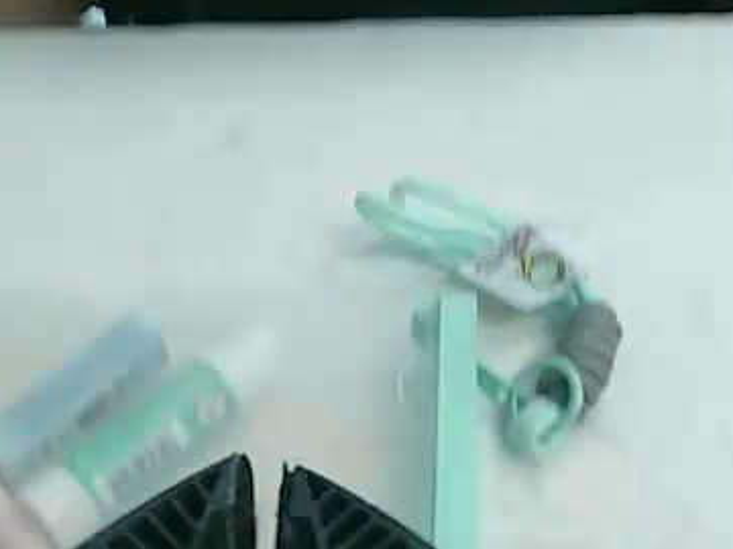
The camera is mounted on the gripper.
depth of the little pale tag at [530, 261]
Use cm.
It's roughly 31.9 centimetres from the lens.
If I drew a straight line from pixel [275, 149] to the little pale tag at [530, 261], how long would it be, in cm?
It's about 13.5 centimetres.
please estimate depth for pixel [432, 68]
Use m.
The depth is 0.450 metres.
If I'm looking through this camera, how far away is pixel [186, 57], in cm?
Its depth is about 47.7 centimetres.
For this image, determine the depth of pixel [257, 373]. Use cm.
It's about 29.0 centimetres away.
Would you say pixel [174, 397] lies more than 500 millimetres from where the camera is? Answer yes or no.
No
